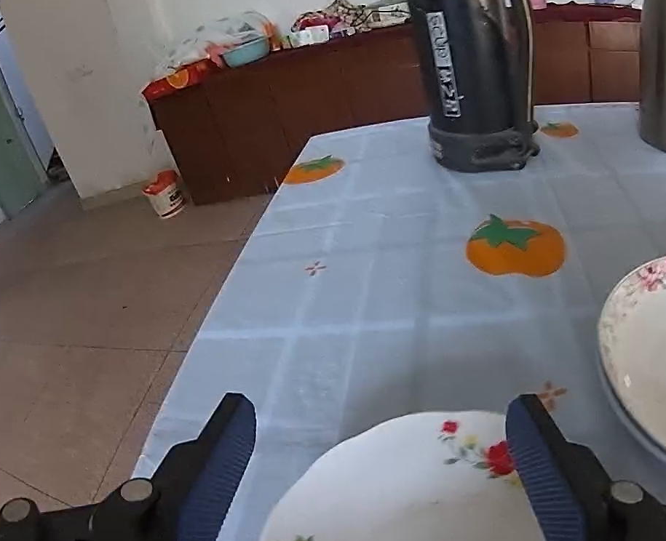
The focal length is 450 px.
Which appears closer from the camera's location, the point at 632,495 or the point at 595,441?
the point at 632,495

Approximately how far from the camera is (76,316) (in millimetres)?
2232

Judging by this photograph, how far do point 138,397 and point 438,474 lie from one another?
1.632m

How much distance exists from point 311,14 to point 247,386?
2.442 m

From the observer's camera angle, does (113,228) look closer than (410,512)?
No

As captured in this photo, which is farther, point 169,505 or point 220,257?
point 220,257

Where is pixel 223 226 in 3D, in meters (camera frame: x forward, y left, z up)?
(2.506, 0.627, 0.252)

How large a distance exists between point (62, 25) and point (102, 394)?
9.045 ft

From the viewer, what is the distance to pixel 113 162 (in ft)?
10.697

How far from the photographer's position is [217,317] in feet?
1.330

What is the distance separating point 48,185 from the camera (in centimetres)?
512.6

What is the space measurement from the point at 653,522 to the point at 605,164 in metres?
0.482

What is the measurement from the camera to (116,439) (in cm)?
142.9

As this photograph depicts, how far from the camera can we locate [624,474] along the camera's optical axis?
18.4 cm

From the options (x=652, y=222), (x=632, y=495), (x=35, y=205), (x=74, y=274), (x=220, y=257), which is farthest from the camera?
(x=35, y=205)

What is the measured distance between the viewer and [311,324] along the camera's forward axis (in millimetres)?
360

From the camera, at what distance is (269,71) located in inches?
85.07

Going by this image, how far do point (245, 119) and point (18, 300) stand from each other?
2.144 m

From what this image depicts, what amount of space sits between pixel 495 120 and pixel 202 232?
2.279 metres

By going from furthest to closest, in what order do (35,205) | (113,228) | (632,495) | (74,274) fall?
(35,205) → (113,228) → (74,274) → (632,495)

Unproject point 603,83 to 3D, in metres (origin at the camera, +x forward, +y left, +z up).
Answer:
(1.735, -1.275, 0.922)

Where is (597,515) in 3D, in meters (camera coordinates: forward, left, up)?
(0.060, -0.045, -0.043)

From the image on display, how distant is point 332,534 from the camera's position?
0.203 m
